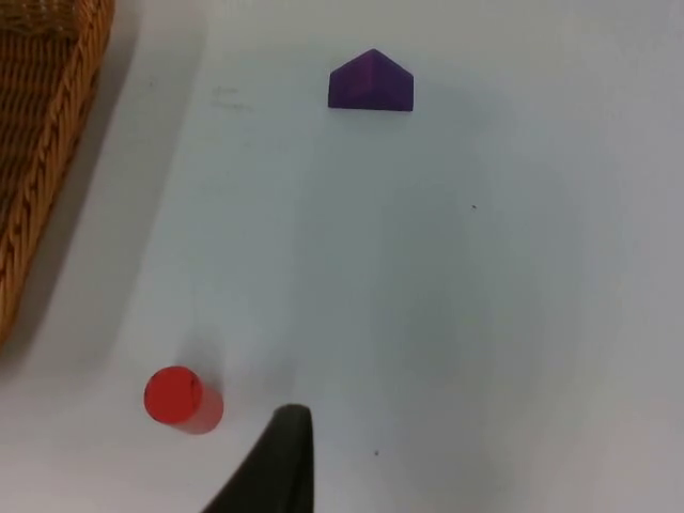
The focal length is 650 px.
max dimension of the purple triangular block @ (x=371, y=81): 5.9 centimeters
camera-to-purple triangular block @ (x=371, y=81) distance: 42.6 centimeters
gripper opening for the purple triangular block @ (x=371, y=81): 3.9 centimeters
